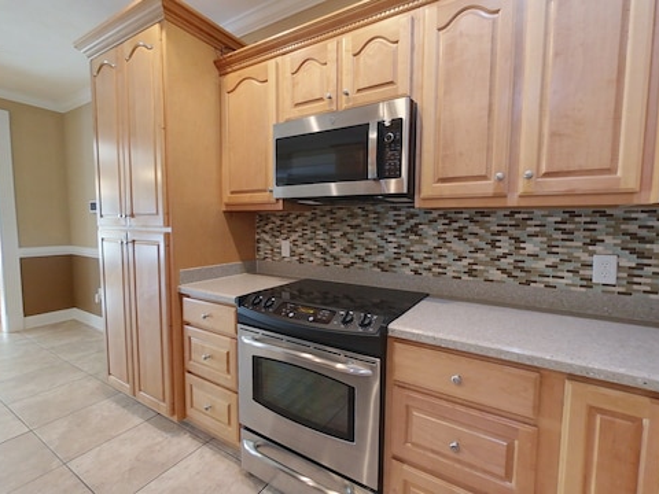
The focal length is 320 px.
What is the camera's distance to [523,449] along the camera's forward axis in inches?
40.2

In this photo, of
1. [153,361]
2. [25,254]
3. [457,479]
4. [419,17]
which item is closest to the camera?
[457,479]

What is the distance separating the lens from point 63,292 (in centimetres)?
411

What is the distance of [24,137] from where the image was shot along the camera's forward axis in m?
3.75

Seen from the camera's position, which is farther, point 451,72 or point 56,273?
point 56,273

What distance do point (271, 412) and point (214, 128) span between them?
1.67m

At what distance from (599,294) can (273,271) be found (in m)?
1.83

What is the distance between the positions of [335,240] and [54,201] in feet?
13.0

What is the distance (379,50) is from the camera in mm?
1486

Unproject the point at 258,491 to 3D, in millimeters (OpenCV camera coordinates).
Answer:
(-341, 1189, 1580)

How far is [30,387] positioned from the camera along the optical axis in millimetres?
2515

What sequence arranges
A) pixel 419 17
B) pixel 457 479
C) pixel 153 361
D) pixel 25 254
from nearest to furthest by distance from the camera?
pixel 457 479 → pixel 419 17 → pixel 153 361 → pixel 25 254

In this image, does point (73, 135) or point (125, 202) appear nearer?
point (125, 202)

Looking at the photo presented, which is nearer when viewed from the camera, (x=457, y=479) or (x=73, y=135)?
(x=457, y=479)

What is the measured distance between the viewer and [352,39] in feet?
5.11

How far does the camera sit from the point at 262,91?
1.87 meters

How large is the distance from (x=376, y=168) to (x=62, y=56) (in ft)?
10.6

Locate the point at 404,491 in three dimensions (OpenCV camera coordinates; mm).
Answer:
(293, 953, 1258)

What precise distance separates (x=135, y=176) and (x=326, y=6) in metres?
1.57

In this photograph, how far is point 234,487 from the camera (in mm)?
1601

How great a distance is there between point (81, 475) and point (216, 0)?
285 cm

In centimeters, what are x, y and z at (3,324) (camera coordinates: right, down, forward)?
(-372, 89, 376)

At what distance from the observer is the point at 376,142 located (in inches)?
55.9
